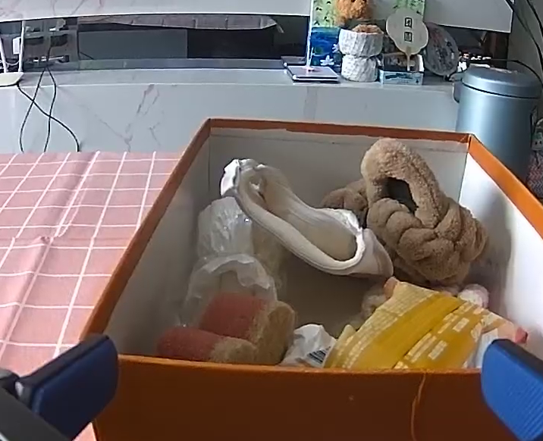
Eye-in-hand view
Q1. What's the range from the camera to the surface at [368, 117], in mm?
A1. 1742 mm.

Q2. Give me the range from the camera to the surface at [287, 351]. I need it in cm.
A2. 27.8 cm.

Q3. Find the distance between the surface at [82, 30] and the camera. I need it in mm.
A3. 1798 mm.

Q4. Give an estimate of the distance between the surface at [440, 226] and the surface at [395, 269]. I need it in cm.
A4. 4.4 cm.

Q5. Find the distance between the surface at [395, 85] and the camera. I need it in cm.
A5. 174.4 cm.

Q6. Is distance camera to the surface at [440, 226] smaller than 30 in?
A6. Yes.

